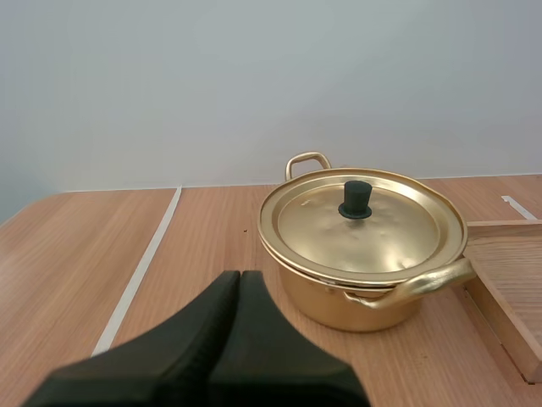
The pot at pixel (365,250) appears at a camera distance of twenty-four centimetres.
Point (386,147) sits forty-seven centimetres from the camera.
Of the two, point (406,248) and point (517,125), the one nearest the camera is point (406,248).
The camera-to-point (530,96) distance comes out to forty-three centimetres.
